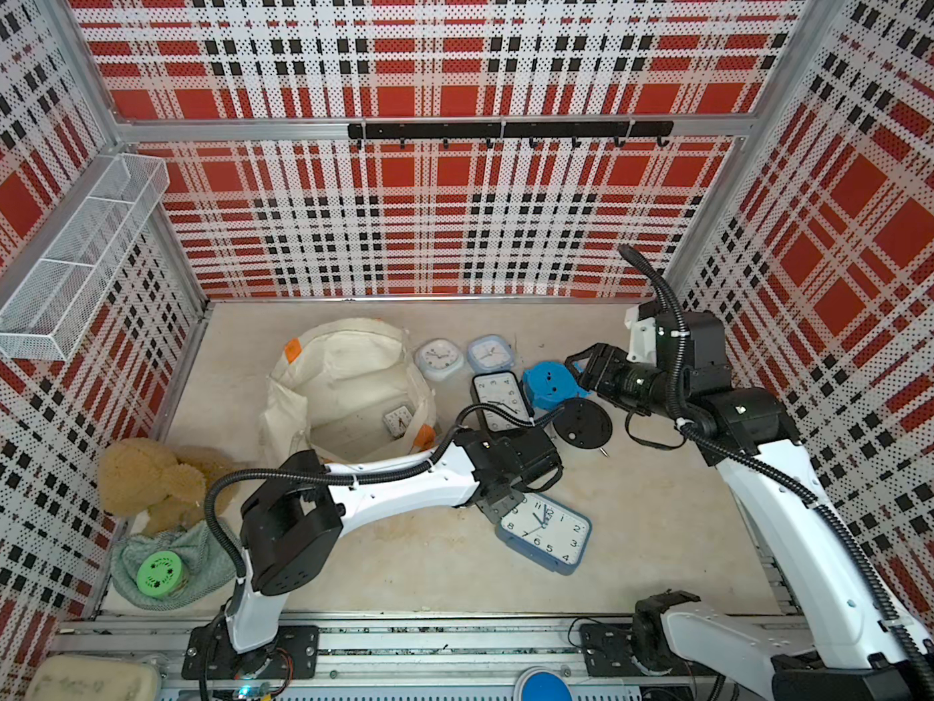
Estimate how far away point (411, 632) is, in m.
0.774
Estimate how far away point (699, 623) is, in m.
0.589
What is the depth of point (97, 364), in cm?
87.9
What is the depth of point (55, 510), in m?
0.776
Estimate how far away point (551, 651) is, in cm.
76.1
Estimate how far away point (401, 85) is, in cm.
86.6
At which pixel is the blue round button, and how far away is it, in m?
(542, 695), 0.690 m
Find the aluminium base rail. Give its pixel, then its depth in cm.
(371, 669), 74.0 cm
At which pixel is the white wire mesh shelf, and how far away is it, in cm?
(47, 317), 69.4 cm
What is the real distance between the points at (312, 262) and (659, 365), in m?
0.860
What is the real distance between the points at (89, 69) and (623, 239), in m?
1.106
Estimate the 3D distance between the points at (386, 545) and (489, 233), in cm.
71.7
